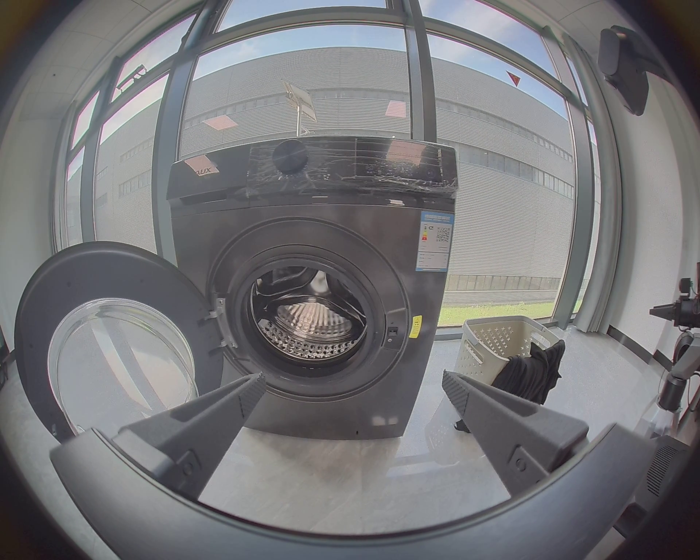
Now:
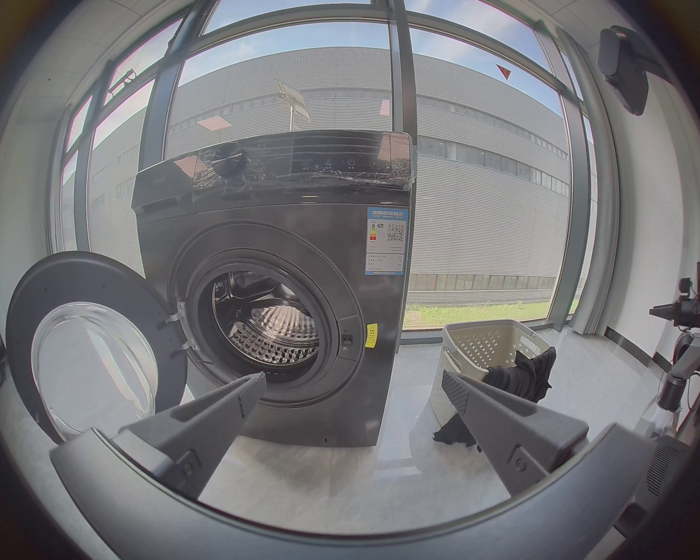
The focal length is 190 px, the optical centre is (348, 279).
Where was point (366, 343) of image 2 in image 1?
[410, 335]
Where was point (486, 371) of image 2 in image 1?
[507, 360]
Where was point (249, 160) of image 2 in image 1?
[311, 159]
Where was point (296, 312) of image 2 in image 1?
[324, 309]
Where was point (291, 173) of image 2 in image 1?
[355, 176]
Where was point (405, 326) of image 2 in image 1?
hidden
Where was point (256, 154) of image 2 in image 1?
[319, 153]
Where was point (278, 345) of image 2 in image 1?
[307, 342]
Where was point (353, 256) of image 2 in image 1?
[406, 254]
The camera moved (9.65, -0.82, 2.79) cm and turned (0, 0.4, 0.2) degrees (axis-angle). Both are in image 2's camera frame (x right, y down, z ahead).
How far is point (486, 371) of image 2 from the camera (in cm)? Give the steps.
Match in image 1: (507, 360)
Lens distortion: too large to triangulate
Depth: about 40.0 cm
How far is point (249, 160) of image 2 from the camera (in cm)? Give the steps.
Match in image 1: (311, 159)
Lens distortion: too large to triangulate
Depth: about 25.7 cm
